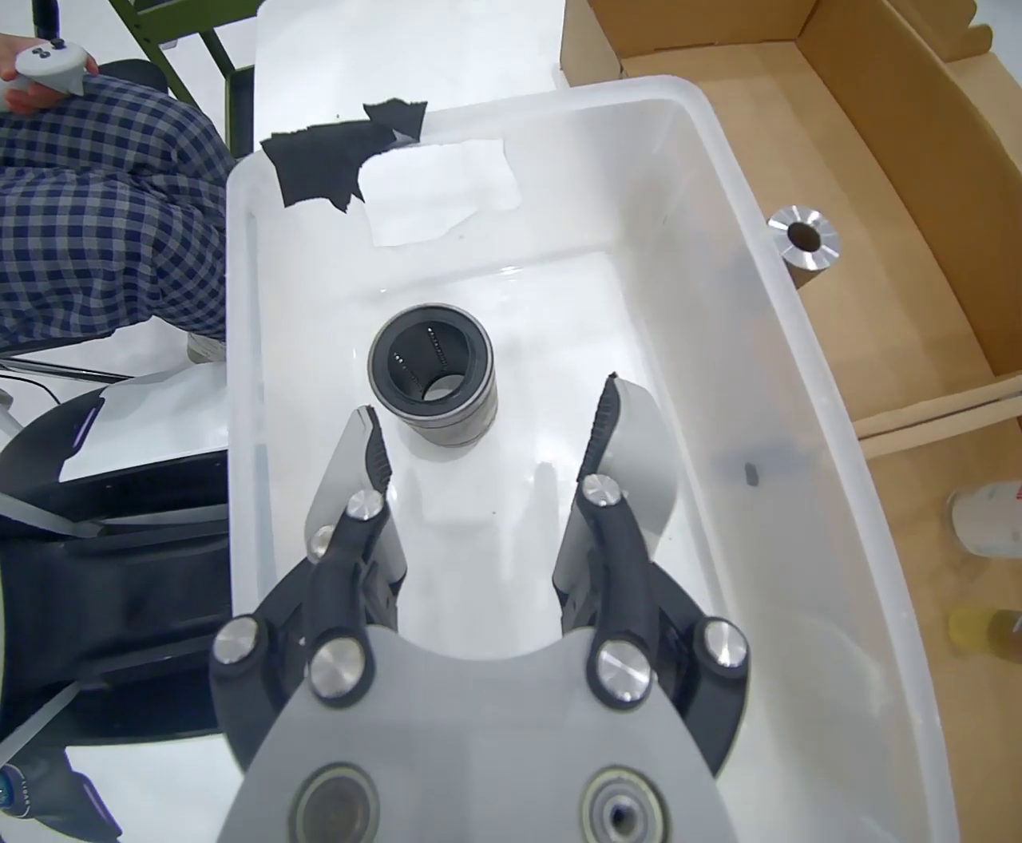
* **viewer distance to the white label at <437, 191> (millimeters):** 179
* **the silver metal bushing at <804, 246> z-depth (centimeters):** 18.6
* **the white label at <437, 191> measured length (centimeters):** 7.0
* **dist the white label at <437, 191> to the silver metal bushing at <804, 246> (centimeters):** 18.9
